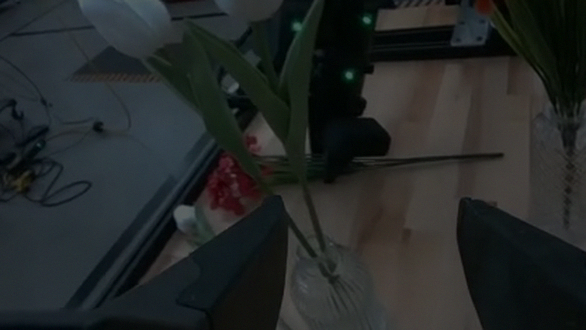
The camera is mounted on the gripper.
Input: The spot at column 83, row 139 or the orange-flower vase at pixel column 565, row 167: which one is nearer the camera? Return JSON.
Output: {"result": "orange-flower vase at pixel column 565, row 167"}
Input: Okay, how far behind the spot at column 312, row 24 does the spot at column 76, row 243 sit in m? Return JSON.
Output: {"result_m": 1.77}
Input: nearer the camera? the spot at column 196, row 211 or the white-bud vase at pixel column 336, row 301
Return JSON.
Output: {"result": "white-bud vase at pixel column 336, row 301"}
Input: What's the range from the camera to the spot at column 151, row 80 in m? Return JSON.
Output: {"result_m": 2.97}
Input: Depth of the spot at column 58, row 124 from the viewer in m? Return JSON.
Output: {"result_m": 2.89}
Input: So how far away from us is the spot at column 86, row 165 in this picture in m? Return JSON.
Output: {"result_m": 2.44}
